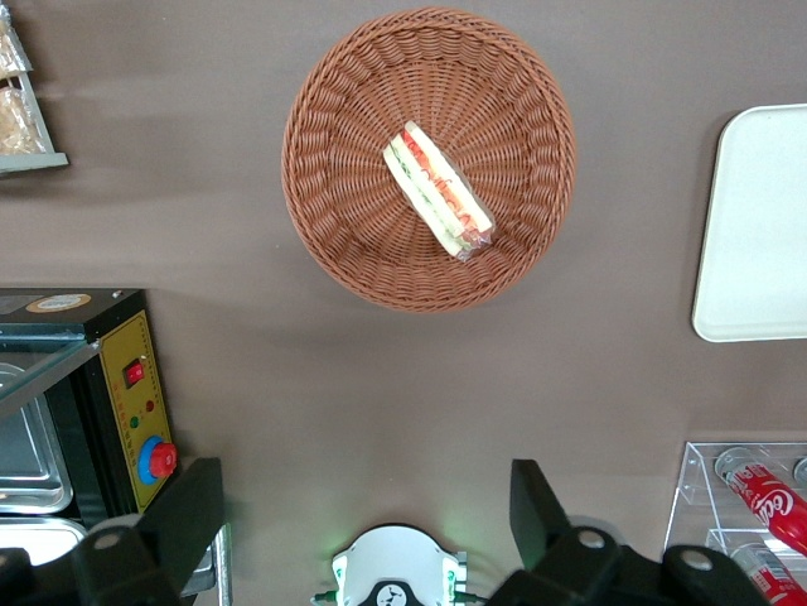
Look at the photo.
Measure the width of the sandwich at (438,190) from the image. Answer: 5.2 centimetres
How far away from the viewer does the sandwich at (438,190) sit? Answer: 45.5 centimetres
